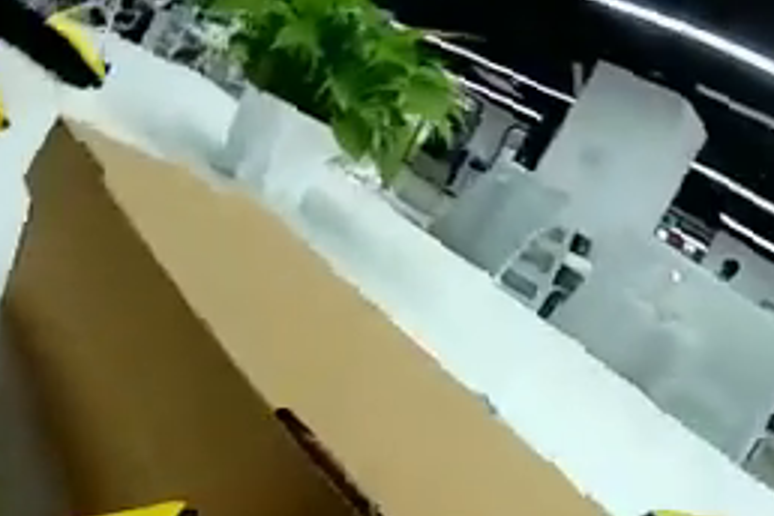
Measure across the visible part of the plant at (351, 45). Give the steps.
Real size ~ 17.6 cm
Opposite edges: (290, 103), (386, 12)
Size in pixels = sqrt((386 - 290)**2 + (103 - 12)**2) = 132 px
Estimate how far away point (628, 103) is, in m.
5.52
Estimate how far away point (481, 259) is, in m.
1.98
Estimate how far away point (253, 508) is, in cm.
14.2
